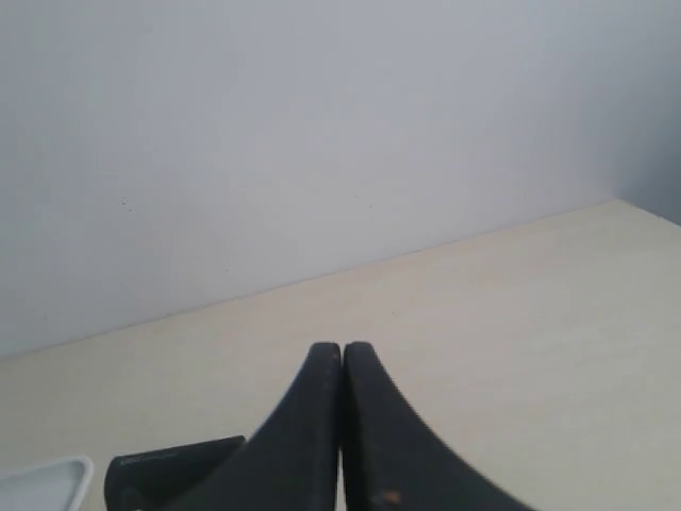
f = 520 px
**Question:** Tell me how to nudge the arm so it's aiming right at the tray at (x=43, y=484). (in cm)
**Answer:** 24.2 cm left; 27.5 cm down.

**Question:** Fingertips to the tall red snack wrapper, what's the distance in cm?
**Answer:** No tall red snack wrapper in view.

